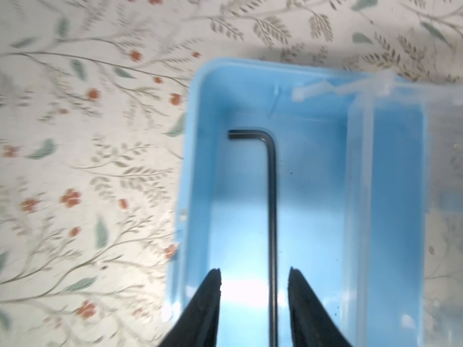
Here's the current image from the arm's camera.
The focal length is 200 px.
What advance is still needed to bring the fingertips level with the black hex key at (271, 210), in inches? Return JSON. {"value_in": 3.5}
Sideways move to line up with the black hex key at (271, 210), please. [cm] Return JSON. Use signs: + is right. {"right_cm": 1.7}
